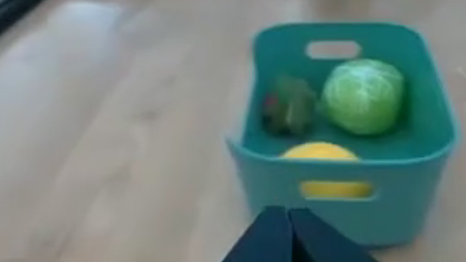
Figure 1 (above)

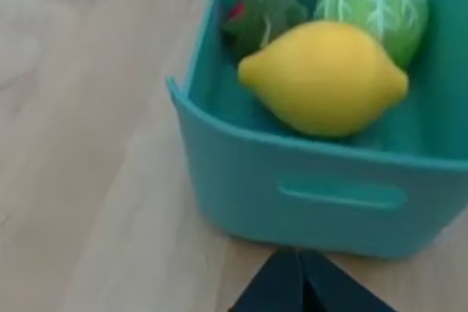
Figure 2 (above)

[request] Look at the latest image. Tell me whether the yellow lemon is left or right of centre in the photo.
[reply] Right.
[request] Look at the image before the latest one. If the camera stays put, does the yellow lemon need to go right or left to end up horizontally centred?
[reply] Left.
